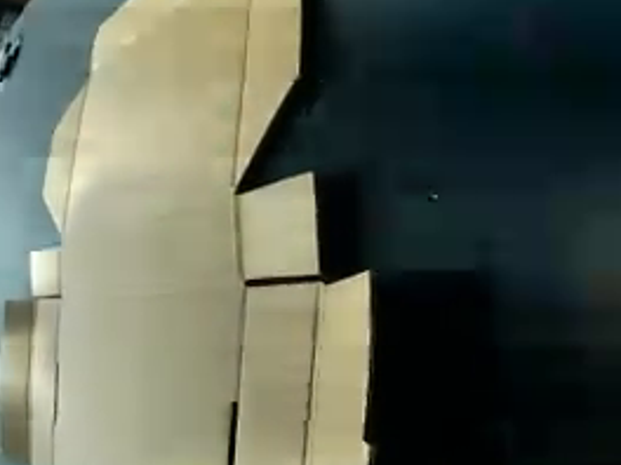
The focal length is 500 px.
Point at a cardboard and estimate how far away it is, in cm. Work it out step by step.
Pixel: (276, 217)
Opposite edges: (275, 183), (281, 277)
Size in the image = √((281 − 275)² + (277 − 183)²) = 94 px
Actual size ≈ 3.7 cm
Depth = focal length × actual size / size in the image = 500 × 3.7 / 94 = 19.7 cm
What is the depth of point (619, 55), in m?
0.10
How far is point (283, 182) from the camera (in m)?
0.18
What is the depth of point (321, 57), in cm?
18.1
